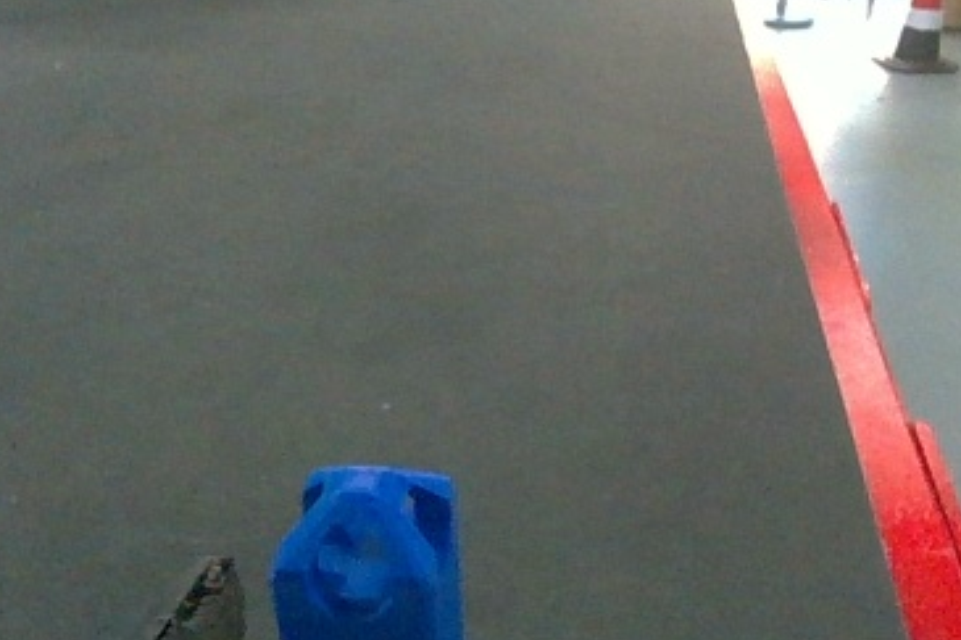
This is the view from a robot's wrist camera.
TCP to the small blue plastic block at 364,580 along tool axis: 13.1 centimetres
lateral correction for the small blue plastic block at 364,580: left 6.9 centimetres
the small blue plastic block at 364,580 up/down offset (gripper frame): down 14.0 centimetres
